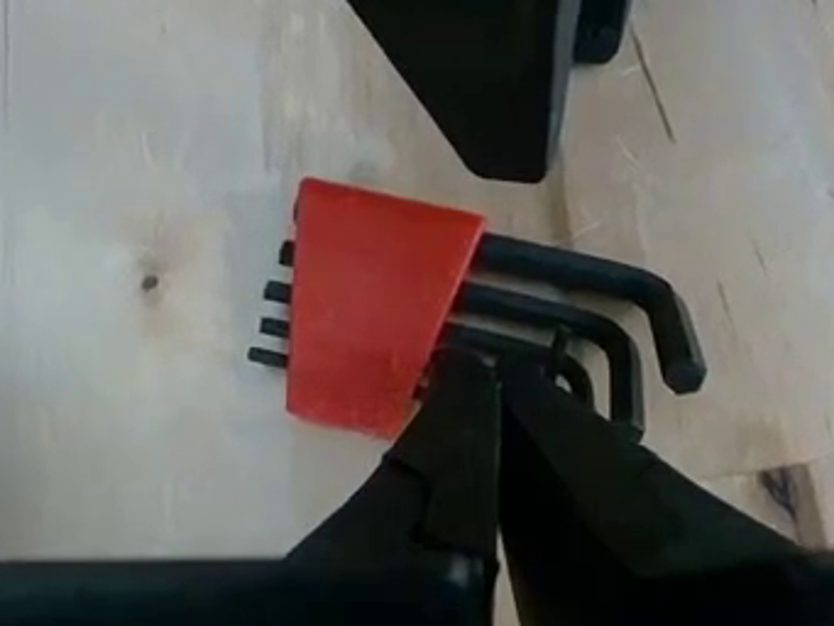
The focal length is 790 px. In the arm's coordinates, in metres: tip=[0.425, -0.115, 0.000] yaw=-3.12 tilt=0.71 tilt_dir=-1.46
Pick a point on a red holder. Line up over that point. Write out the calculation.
Red holder: pixel (377, 304)
Spot straight below the gripper: (497, 406)
Offset right in the image ≈ -0.019 m
Offset up in the image ≈ 0.015 m
Image right, in the arm's axes = (cos(yaw), sin(yaw)) = (cos(-3.12), sin(-3.12)) = (-1.000, -0.022)
Image up, in the arm's axes = (-sin(yaw), cos(yaw)) = (0.022, -1.000)
Move = offset right · image right + offset up · image up = -0.019 · (-1.000, -0.022) + 0.015 · (0.022, -1.000) = (0.019, -0.015) m
Goal = tip + move = (0.425, -0.115) + (0.019, -0.015) = (0.444, -0.130) m
Distance to move = √(0.019² + (-0.015)²) = 0.024 m
Already lined up (within 0.02 m)? 0.024 ≥ 0.02, so no
